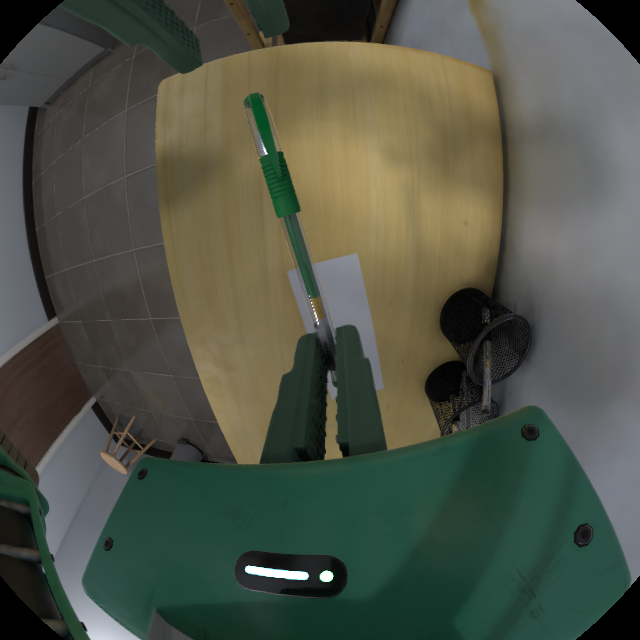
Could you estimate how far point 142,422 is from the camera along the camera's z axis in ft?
5.380

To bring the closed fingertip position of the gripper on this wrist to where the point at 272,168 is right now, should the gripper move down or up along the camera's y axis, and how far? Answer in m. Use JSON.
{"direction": "up", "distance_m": 0.067}

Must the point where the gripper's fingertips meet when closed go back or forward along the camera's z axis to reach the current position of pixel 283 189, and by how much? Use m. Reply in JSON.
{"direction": "back", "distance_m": 0.058}

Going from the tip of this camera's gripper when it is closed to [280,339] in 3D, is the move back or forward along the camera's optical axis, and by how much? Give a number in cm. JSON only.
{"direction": "forward", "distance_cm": 17.7}

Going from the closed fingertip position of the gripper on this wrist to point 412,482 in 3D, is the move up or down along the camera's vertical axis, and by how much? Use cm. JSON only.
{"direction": "down", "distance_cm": 2.1}

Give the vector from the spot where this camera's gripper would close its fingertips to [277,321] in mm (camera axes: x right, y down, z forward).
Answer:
(-61, -5, 165)

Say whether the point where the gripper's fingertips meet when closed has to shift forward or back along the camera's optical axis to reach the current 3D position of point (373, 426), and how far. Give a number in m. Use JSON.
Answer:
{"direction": "back", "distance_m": 0.083}

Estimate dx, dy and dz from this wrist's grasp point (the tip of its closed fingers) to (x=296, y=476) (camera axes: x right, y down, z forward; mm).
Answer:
(-12, 24, -104)

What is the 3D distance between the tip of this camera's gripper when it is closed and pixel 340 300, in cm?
15.4

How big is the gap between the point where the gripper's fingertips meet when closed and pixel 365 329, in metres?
0.173

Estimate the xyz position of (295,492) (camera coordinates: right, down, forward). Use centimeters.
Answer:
(-0.5, 3.3, 3.9)

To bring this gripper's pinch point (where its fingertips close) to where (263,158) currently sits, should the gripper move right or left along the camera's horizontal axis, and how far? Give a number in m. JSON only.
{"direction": "left", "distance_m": 0.030}

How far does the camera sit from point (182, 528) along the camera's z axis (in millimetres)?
32

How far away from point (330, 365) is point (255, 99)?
12.9cm

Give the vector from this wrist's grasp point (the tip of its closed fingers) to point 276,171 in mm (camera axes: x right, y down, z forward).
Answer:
(-24, -65, -63)

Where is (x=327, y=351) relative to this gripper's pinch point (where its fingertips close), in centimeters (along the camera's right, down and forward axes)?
(-0.3, 0.9, -2.5)

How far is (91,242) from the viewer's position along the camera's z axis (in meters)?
0.975

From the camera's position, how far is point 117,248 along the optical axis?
99.8 cm
